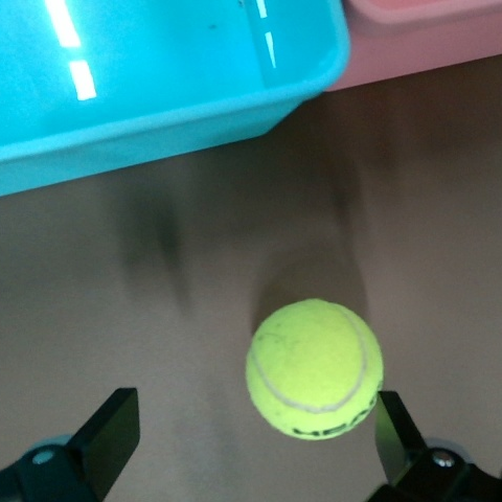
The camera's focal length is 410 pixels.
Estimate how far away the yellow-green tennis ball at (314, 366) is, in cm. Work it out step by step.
Real size ~ 6.0 cm
Opposite edges: (292, 435), (336, 304)
Size in pixels = sqrt((336 - 292)**2 + (435 - 304)**2) = 138 px
Depth = focal length * real size / size in pixels = 410 * 6.0 / 138 = 17.8 cm
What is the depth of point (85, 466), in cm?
11.1
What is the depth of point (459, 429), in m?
0.25
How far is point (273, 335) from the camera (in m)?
0.18
